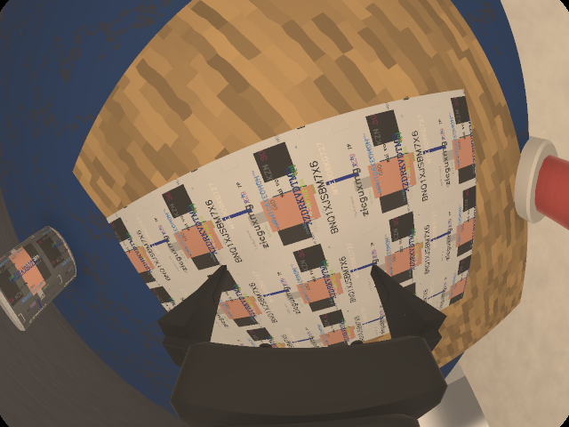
Which is nearest the camera out of pixel (475, 132) and pixel (277, 15)?
=> pixel (277, 15)
Measure how far pixel (423, 189) and pixel (475, 132) are from each other.
=> 6.7 cm
Could you estimate how far pixel (423, 189) is from the camera?
=> 12.9 cm
what depth is pixel (328, 181) at
=> 12.8 cm
How far do you reckon pixel (283, 16) is from pixel (277, 15)?
=> 0.3 cm
Now find how far pixel (196, 11) is from pixel (328, 181).
=> 14.2 cm
Depth estimate for pixel (283, 16), please.
=> 9.0 cm
Distance of pixel (318, 104) from the lens?
=> 11.2 cm
